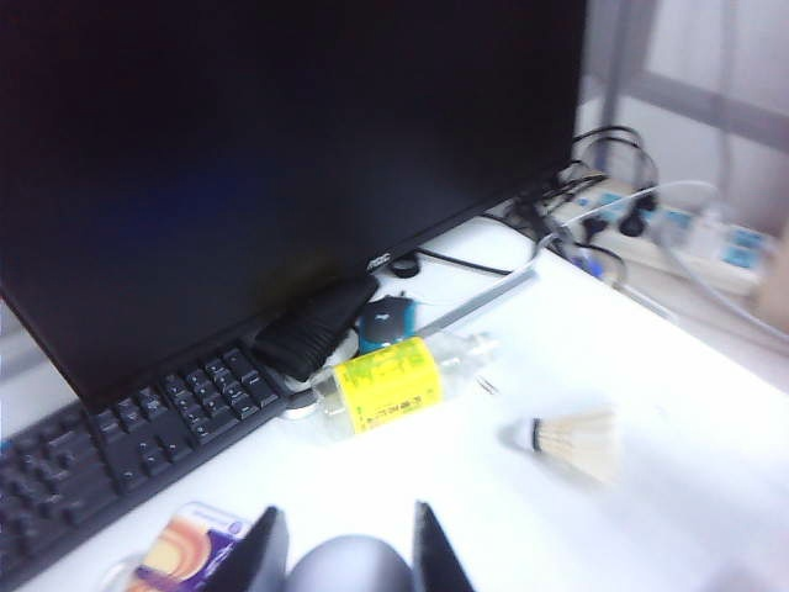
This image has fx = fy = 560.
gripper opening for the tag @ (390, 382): 3.3 in
